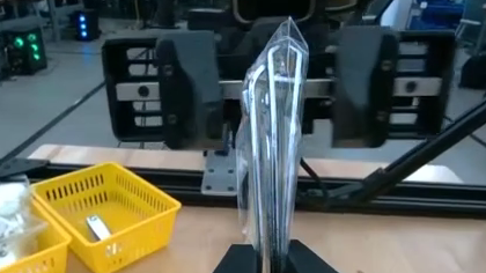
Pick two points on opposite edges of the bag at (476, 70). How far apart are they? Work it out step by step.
True size ≈ 36.0 cm
Endpoints: (476, 56), (476, 88)
Size in the image = 88 − 56 = 32 px
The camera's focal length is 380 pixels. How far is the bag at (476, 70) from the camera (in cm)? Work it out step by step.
Distance = focal length × true size / size in the image = 380 × 36.0 / 32 = 427.5 cm
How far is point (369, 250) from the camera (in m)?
0.455
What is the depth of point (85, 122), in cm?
303.9
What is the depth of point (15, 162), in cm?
55.7
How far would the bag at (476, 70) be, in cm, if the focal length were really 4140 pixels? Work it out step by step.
Distance = focal length × true size / size in the image = 4140 × 36.0 / 32 = 4657.5 cm
